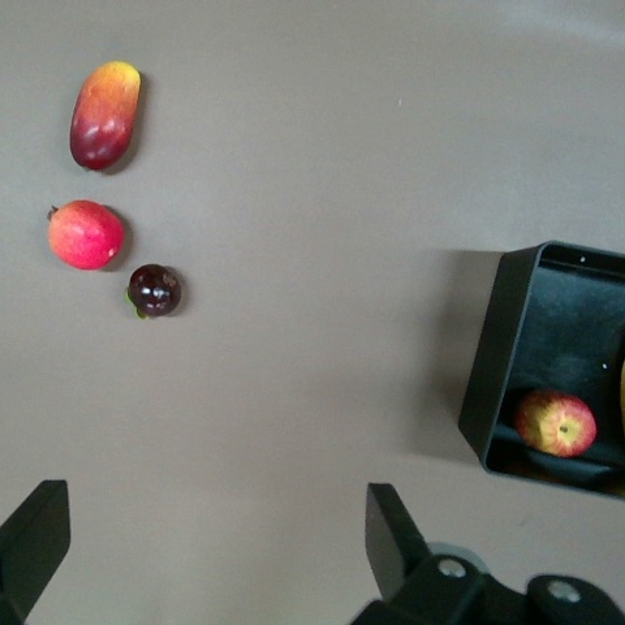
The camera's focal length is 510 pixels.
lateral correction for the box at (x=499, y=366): Right 27.0 centimeters
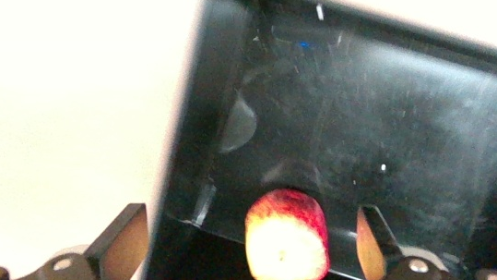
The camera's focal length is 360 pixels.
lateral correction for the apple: Right 1.9 centimeters
